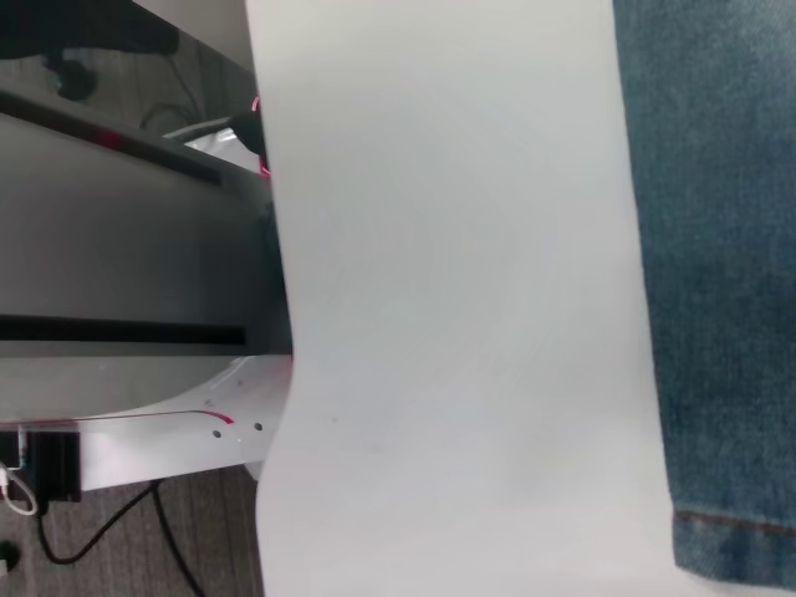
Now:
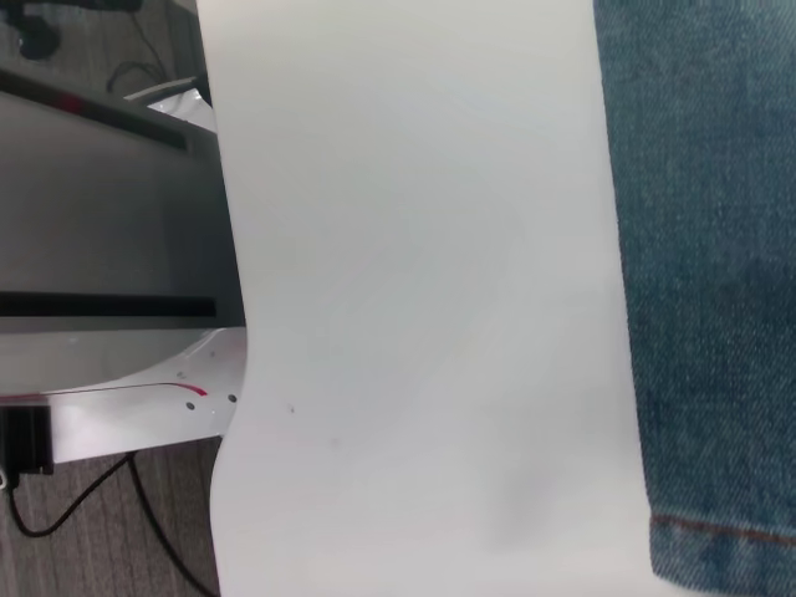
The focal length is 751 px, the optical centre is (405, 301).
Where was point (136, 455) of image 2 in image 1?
[160, 485]
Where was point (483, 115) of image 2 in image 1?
[515, 145]
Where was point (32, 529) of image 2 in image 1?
[58, 556]
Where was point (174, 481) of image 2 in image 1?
[196, 512]
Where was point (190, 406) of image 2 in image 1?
[217, 434]
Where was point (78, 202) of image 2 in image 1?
[122, 232]
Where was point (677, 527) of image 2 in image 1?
[697, 522]
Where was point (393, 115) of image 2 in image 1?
[433, 145]
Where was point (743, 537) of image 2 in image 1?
[759, 531]
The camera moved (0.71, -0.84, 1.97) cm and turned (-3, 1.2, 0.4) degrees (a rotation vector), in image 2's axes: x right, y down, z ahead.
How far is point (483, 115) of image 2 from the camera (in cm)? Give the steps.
Match in image 1: (515, 145)
Lens distortion: small
Corrected for the turn = (515, 145) rotated by (3, -1.2, -0.4) degrees = (499, 103)
Disparity in x = 499 - 483 = 16 px
Pixels from centre = 499 - 405 = 94 px
Depth = (focal length × move right - pixels from centre × move ahead) / disparity = (751 × 0.71 - 94 × 1.97) / 16 = (533.21 - 185.18) / 16 = 348.03 / 16 = 21.8 cm
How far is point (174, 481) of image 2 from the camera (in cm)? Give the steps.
Match in image 1: (196, 512)
Lens distortion: small
Corrected for the turn = (196, 512) rotated by (3, -1.2, -0.4) degrees = (183, 473)
Disparity in x = 183 - 174 = 9 px, too small to triangulate
Estimated depth ≈ 106.0 cm
